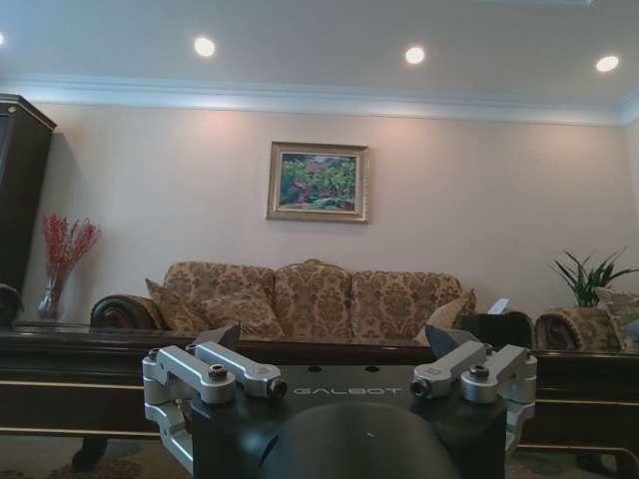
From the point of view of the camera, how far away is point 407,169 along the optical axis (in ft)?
10.527

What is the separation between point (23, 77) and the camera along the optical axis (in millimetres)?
3274

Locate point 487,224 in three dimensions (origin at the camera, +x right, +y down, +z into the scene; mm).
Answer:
(1386, -137, 3124)

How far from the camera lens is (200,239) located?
304.0cm

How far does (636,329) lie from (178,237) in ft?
9.177

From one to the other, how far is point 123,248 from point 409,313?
2.191m

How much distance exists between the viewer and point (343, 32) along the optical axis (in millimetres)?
2693

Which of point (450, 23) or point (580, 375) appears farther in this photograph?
point (450, 23)

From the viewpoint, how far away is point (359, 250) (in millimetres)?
3053

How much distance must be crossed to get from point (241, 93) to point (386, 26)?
51.97 inches

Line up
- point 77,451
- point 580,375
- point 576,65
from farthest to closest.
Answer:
point 576,65 > point 77,451 > point 580,375

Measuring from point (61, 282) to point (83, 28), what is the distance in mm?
1813

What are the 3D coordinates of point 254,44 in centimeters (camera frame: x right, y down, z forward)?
(-44.1, -143.3, 283.2)

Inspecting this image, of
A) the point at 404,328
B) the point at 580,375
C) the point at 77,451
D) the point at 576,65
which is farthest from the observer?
the point at 576,65

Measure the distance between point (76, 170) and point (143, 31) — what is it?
4.013 ft

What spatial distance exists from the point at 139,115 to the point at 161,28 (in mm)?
801

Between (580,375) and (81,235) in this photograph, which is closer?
(580,375)

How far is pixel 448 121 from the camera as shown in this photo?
331.1 cm

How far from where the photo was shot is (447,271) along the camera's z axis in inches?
119.41

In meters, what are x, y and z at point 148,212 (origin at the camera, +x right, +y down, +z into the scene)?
(-1.313, -0.229, 3.076)

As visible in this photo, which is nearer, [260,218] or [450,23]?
[450,23]

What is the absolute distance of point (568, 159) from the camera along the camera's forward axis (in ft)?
10.706

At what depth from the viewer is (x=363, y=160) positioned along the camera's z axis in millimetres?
3199
